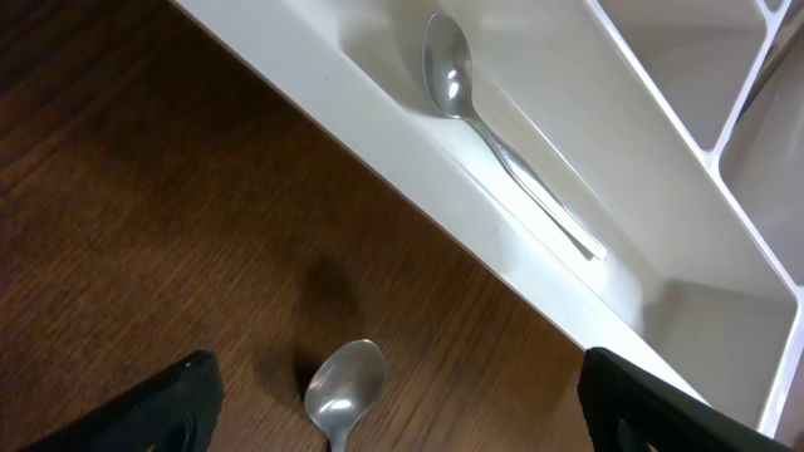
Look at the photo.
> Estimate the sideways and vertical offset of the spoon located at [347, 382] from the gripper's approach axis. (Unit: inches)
Shift 0.8 in left and 1.6 in down.
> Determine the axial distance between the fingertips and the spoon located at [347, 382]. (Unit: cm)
Approx. 3.5 cm.
